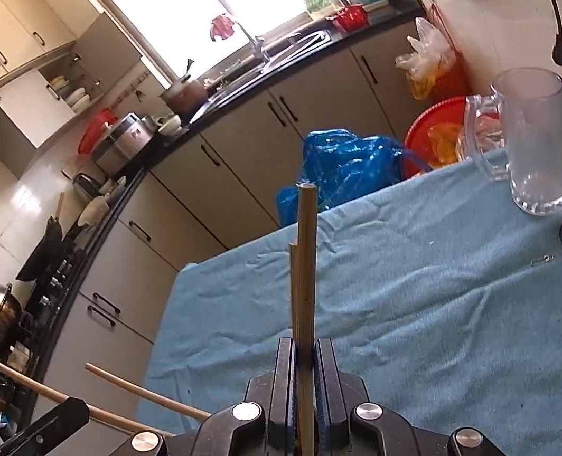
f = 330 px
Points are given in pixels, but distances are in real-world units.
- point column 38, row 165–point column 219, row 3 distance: 1.36 m.
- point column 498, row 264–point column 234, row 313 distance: 0.36 m.
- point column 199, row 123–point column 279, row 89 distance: 0.38 m.
